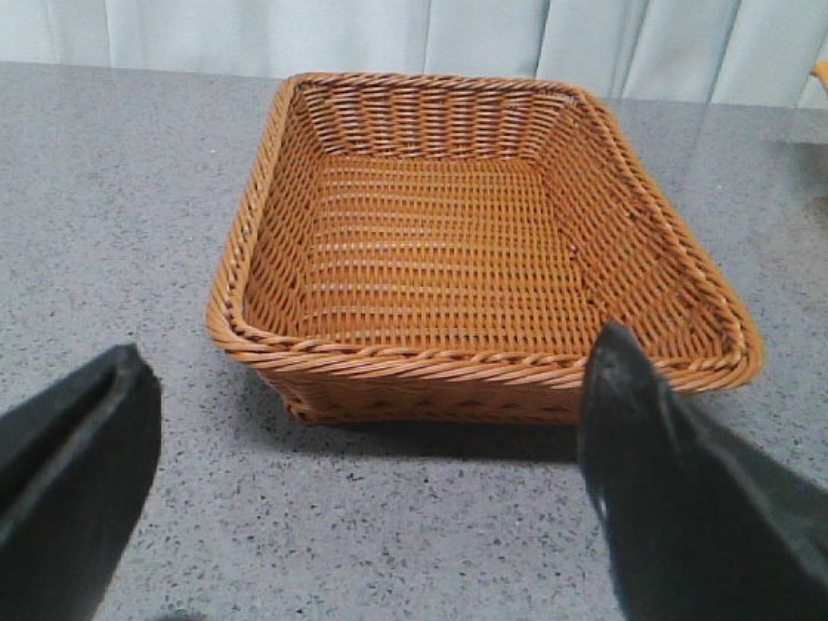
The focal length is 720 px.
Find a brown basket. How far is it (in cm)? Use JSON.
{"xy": [475, 364], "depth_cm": 29.0}
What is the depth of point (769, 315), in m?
0.445
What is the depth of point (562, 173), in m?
0.528
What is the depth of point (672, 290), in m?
0.374
